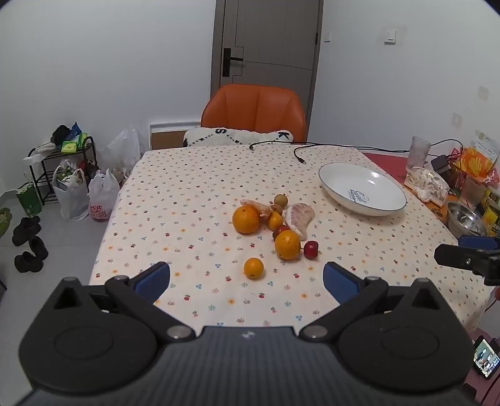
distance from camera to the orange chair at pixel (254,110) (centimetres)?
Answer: Approximately 102.1 centimetres.
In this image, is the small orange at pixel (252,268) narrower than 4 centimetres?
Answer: yes
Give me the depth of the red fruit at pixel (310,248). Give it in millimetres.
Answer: Roughly 309 millimetres from the viewpoint.
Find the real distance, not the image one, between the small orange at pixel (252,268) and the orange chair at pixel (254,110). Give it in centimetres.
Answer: I get 91.8 centimetres.
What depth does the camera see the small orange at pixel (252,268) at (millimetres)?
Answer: Estimated at 275 millimetres.
